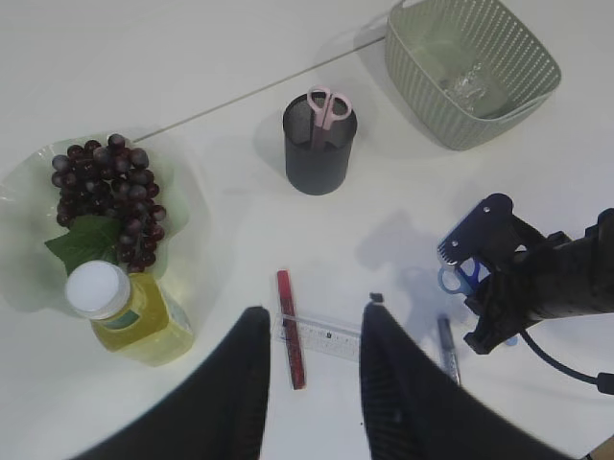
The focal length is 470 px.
Query: Sweeping your gaze from the left side of the picture, which of the cap seen at (97, 289) or the ruler seen at (322, 337) would you notice earlier?
Result: the cap
Query: Reading the image from its right edge, does the cap seen at (97, 289) come later than the pink scissors seen at (327, 117)?
Result: yes
Query: Assuming they are the same real size, which would fill more of this camera's frame, the pink scissors seen at (327, 117) or the cap seen at (97, 289)?
Result: the cap
Query: Ranked by vertical place in the image, with rank 1 nearest the top edge, which of the cap seen at (97, 289) or the pink scissors seen at (327, 117) has the lower-numbered rank?
Result: the pink scissors
